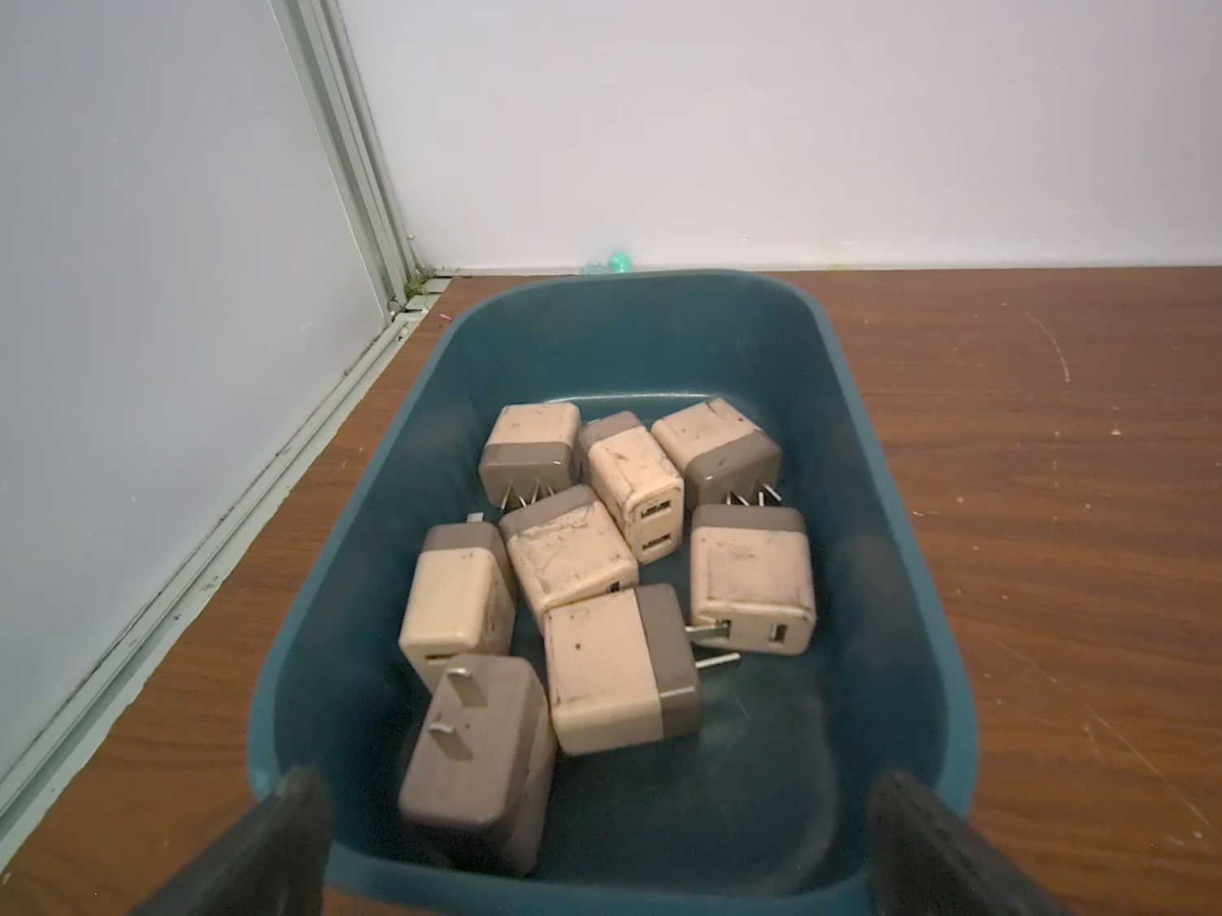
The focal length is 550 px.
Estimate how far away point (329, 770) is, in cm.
14.4
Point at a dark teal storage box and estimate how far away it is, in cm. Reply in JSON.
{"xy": [714, 822], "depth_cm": 15.4}
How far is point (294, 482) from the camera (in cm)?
30.1
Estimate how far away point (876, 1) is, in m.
0.345
